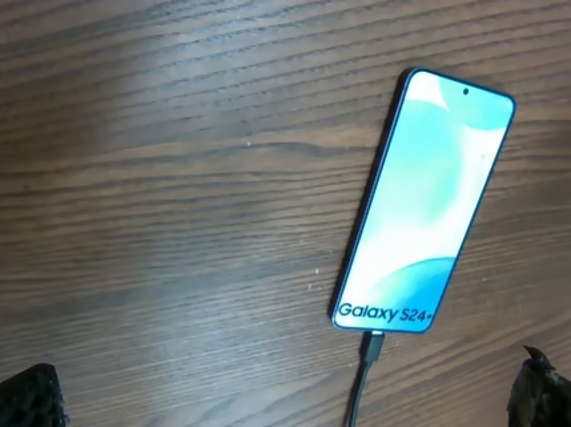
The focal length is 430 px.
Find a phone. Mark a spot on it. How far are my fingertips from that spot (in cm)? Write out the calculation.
Where the fingertips would meet: pixel (269, 388), depth ~ 9.5 cm
Phone: pixel (449, 115), depth ~ 23.8 cm
Ahead = object depth - fingertip depth = 23.8 - 9.5 = 14.3 cm
Right of the fingertips ~ 9.8 cm
Down from the fingertips ~ -10.0 cm
Straight-line distance = sqrt(ahead**2 + right**2 + down**2) = sqrt(14.3**2 + 9.8**2 + (-10.0)**2) = 20.0 cm
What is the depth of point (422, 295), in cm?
27.9
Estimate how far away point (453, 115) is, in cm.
23.8
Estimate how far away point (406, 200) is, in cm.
25.1
